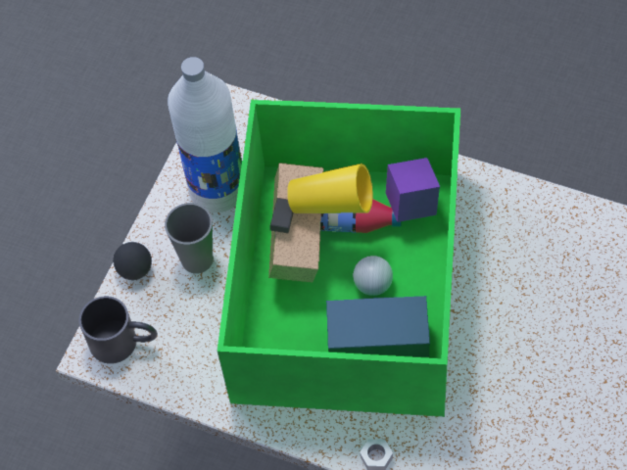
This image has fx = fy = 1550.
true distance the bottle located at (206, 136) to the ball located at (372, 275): 31 centimeters
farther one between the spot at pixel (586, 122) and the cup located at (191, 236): The spot at pixel (586, 122)
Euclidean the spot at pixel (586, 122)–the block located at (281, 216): 111 centimeters
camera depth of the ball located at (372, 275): 220 centimeters
